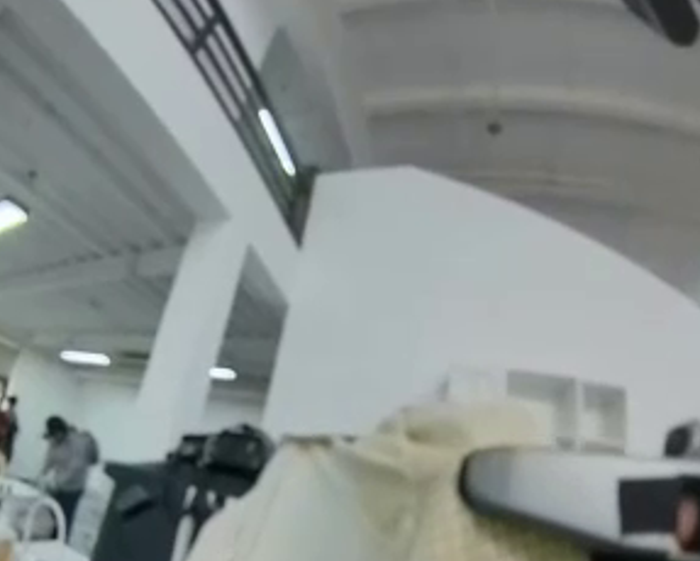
camera to the spot at x=69, y=335 distance pls
Measure in meters. Round it. Number only.
4.5
how much deeper in the frame is the spot at x=501, y=340 than the spot at x=96, y=115
Measure in meters. Round it. Number only.
0.7
Which one is farther, camera-wise: the spot at x=289, y=218 or the spot at x=513, y=320?
spot at x=289, y=218
distance from camera to the spot at x=196, y=340 (meters)? Round it. Number only.
1.6
Looking at this photo, what's the depth of the spot at x=71, y=206 (meters)? Round it. Number only.
2.2
How far is the spot at x=501, y=340 from the spot at x=69, y=335 (meters)? Round it. Number only.
5.6
